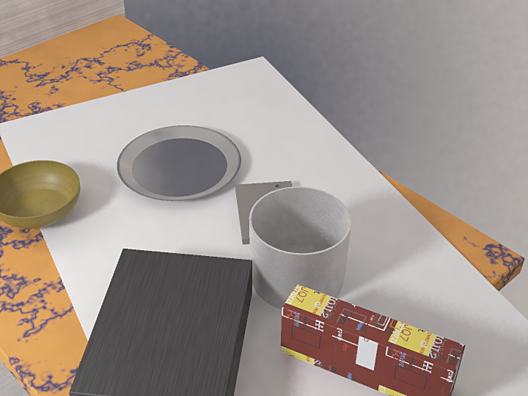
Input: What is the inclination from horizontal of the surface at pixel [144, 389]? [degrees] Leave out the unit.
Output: 0
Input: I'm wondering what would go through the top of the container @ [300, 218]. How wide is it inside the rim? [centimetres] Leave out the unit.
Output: 10
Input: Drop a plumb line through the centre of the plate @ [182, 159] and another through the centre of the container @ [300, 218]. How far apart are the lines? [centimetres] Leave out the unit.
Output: 24
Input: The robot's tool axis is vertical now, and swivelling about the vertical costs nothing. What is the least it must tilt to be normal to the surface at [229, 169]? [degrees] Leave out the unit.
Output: 27
